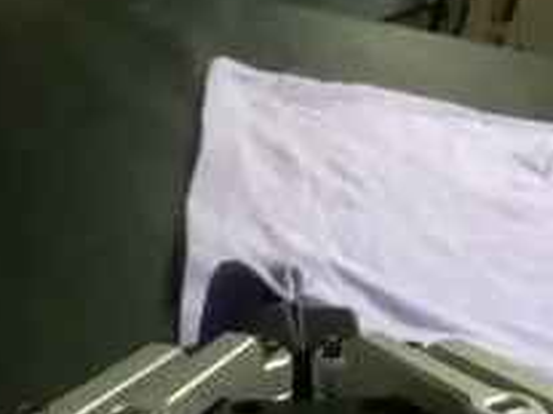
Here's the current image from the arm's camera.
Q: What's the z-distance of pixel (x=166, y=268) from the camera?
1) 650 millimetres
2) 314 millimetres
A: 2
Q: Could you work out the distance between pixel (x=244, y=97) and pixel (x=415, y=271)?
1) 34 millimetres
2) 133 millimetres
3) 67 millimetres
4) 17 millimetres
A: 2
Q: How long would a straight line from pixel (x=100, y=198) to pixel (x=20, y=201) be?
A: 30 millimetres
Q: What is the distance between pixel (x=516, y=337) and pixel (x=54, y=279), measured point to point?
1) 79 millimetres
2) 161 millimetres
A: 2
Q: Please tell me the depth of pixel (x=516, y=337) as seen from the camera.
1) 102 millimetres
2) 316 millimetres
3) 180 millimetres
A: 2
Q: If I'm looking through this camera, how far away is pixel (x=415, y=271)?
1) 936 millimetres
2) 563 millimetres
3) 339 millimetres
A: 3
Q: How far does pixel (x=20, y=201) lie from the point of view of this shot?
1) 329 millimetres
2) 176 millimetres
A: 1
